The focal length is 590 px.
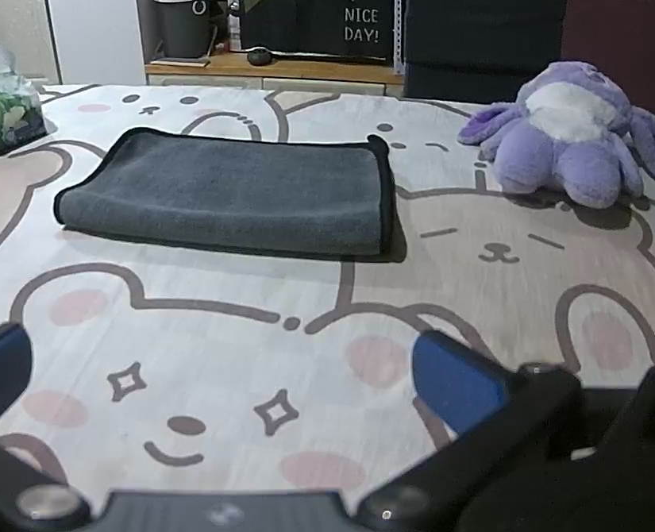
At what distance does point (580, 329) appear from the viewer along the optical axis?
0.43 m

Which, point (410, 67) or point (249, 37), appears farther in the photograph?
point (249, 37)

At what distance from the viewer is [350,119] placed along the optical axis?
0.71m

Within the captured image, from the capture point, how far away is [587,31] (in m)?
1.72

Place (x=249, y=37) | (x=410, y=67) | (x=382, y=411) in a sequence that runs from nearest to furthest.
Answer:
(x=382, y=411) → (x=410, y=67) → (x=249, y=37)

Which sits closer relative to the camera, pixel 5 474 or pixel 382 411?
pixel 5 474

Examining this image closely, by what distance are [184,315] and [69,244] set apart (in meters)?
0.15

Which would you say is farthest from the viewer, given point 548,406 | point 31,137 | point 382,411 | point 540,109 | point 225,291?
point 31,137

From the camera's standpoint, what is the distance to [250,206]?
20.75 inches

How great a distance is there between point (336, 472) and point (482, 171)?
0.39 meters

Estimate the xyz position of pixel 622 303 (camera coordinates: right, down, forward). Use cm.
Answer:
(25.0, 3.7, 45.2)

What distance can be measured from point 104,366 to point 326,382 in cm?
15.4

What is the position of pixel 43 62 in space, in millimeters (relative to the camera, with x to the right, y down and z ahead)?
(-1294, -929, 2374)

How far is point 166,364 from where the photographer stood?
0.40 meters

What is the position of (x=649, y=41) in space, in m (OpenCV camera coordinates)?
(1.148, -0.717, 1.721)

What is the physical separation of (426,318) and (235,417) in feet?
0.53

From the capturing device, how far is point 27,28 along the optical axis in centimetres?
226.1

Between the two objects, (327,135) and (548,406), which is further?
(327,135)

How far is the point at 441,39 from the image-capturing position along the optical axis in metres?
1.27

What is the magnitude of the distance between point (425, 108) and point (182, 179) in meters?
0.34

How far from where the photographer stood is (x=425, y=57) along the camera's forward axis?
130.1 cm

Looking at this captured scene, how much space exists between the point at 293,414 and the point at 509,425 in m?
0.30

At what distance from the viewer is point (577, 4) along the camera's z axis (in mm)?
1669
